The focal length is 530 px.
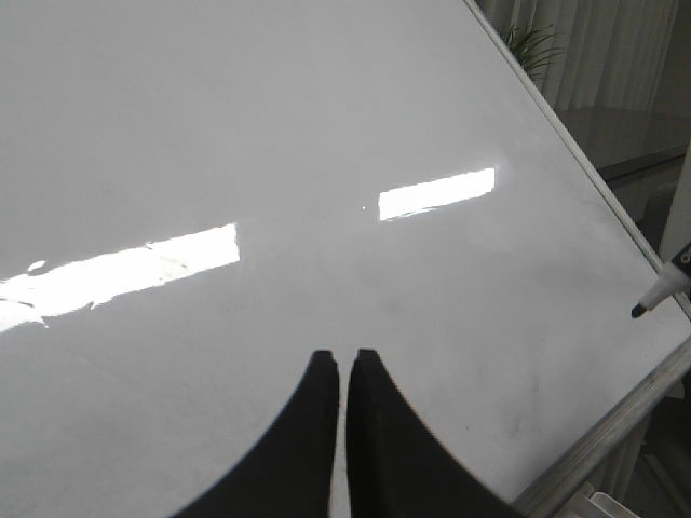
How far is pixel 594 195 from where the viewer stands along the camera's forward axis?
56.2 cm

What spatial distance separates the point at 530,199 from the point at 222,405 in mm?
347

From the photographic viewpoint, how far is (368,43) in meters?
0.472

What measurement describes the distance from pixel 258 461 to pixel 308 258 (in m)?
0.255

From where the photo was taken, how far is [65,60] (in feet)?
0.988

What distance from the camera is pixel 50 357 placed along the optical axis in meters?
0.235

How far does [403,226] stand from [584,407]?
187mm

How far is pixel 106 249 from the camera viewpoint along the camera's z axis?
0.877ft

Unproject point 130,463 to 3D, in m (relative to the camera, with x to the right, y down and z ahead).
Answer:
(-0.093, 0.097, 0.231)

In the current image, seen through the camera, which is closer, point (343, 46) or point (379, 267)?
point (379, 267)

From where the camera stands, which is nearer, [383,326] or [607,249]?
[383,326]

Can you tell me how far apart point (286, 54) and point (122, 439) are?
29.0 cm

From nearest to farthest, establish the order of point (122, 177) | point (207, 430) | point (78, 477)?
point (78, 477) < point (207, 430) < point (122, 177)

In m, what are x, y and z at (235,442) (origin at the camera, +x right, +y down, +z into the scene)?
(-0.053, 0.099, 0.256)

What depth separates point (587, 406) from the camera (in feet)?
1.289

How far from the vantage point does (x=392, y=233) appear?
37.4cm

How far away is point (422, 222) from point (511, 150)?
0.571ft

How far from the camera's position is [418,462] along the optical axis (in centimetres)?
7.3

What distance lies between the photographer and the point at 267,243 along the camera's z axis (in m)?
0.317

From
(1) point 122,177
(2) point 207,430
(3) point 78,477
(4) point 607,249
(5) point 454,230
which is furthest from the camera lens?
(4) point 607,249

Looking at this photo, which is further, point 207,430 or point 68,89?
point 68,89

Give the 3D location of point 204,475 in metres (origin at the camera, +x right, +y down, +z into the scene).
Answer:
(-0.064, 0.108, 0.243)
